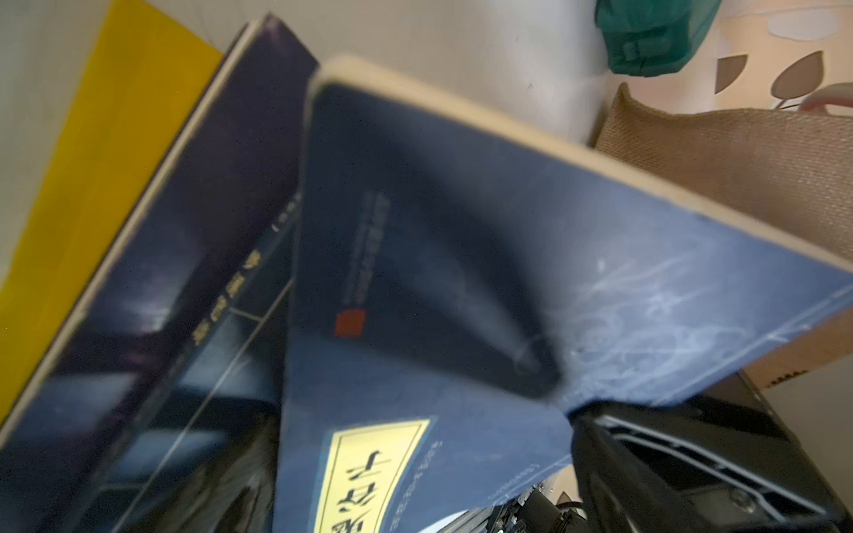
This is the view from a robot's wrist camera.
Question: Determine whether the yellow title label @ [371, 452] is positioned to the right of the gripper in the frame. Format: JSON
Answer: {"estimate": false}

